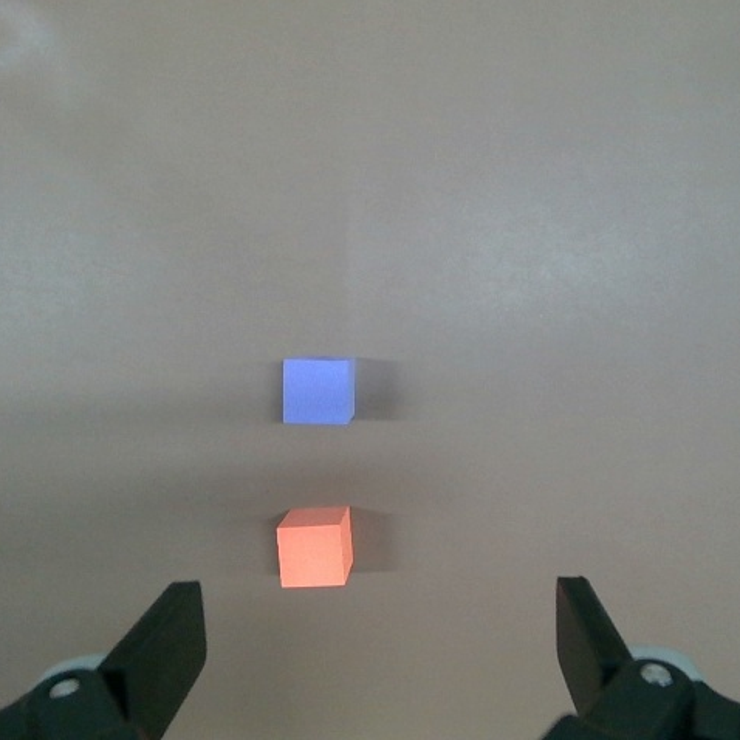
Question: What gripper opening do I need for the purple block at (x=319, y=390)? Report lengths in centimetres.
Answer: 7 centimetres

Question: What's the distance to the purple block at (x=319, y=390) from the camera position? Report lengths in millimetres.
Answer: 553 millimetres

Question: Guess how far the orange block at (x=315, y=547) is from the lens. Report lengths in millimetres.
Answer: 572 millimetres

